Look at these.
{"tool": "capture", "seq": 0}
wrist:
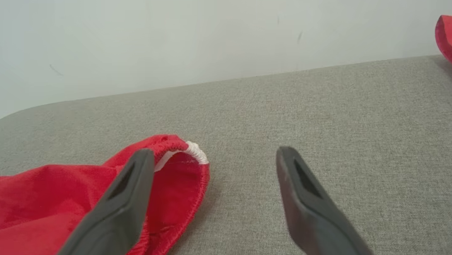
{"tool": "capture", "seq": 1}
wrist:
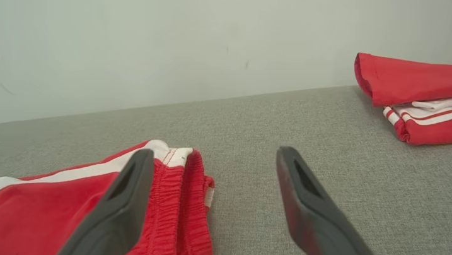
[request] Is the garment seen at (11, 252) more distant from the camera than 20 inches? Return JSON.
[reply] {"estimate": false}
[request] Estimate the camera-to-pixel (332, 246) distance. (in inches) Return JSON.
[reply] {"estimate_in": 2.8}
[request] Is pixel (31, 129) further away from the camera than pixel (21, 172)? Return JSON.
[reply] {"estimate": true}
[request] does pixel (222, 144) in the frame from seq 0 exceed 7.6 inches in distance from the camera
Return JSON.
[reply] {"estimate": true}
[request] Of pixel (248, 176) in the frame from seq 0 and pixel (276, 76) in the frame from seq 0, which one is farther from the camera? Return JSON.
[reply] {"estimate": "pixel (276, 76) in the frame from seq 0"}
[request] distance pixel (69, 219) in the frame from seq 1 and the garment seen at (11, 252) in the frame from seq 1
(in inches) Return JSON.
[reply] {"estimate_in": 1.7}
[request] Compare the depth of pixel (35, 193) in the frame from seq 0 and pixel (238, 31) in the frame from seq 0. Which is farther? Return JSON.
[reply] {"estimate": "pixel (238, 31) in the frame from seq 0"}
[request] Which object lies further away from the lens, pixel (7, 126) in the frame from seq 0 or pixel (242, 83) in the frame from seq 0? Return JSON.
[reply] {"estimate": "pixel (7, 126) in the frame from seq 0"}
